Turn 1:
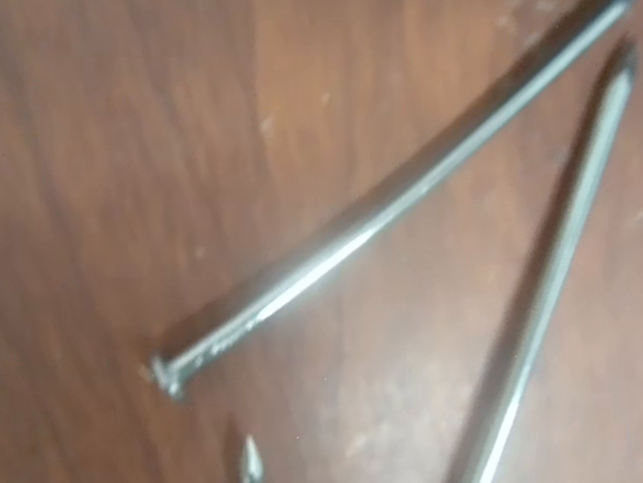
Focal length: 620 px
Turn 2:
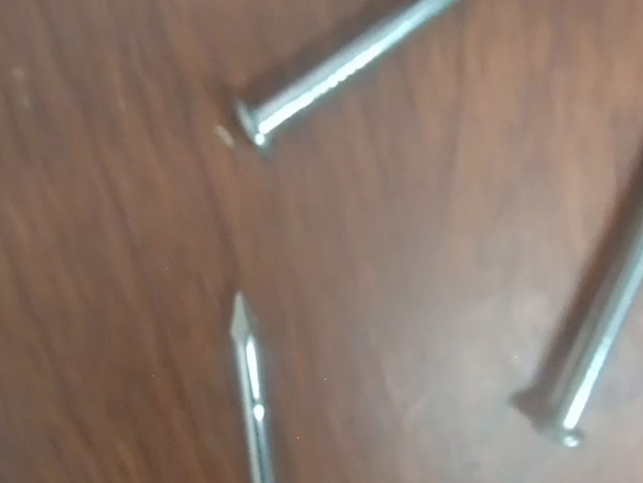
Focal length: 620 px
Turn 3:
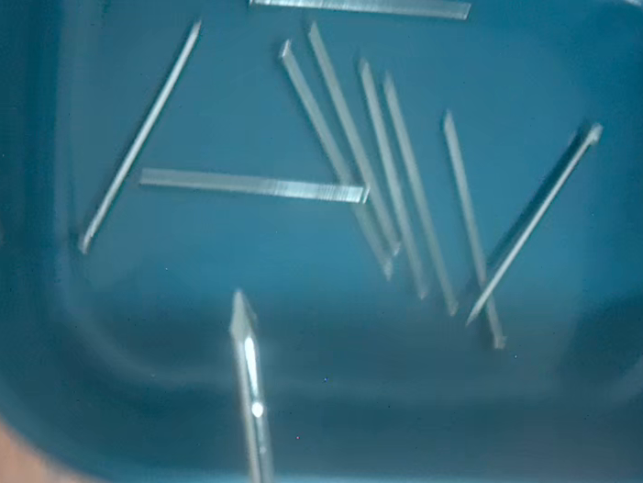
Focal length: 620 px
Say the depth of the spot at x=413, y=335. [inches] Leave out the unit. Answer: 8.2
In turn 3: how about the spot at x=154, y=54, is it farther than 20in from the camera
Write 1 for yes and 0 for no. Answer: 0
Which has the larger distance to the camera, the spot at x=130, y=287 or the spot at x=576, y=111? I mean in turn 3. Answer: spot at x=576, y=111
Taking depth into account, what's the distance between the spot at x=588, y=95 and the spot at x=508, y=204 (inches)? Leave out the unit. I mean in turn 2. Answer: 0.5
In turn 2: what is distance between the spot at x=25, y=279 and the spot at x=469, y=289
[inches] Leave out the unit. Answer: 2.0
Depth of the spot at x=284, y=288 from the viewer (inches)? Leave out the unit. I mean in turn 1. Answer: 3.1
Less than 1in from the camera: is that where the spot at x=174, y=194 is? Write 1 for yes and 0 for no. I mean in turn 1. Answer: 0
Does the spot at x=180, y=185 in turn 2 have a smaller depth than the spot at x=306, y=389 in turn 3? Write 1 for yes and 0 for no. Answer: 1
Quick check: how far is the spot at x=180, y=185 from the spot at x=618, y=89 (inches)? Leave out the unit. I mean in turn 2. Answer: 1.9
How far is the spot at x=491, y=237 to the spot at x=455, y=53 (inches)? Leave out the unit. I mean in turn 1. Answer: 0.9
